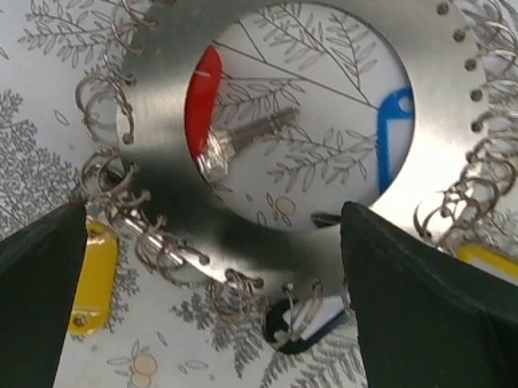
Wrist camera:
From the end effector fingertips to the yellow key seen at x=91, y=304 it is 96 millimeters.
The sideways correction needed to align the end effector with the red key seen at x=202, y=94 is 4 millimeters to the left.
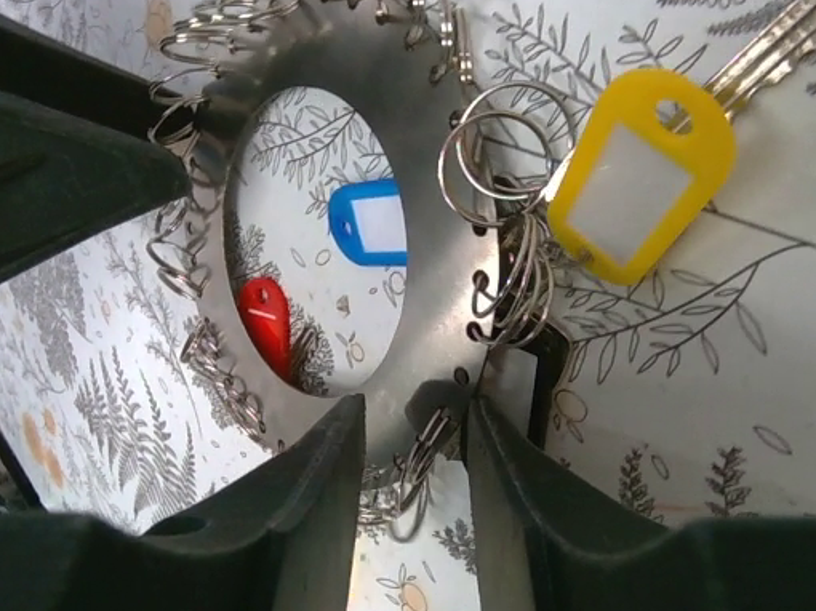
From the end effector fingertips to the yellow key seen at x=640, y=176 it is 72 millimeters.
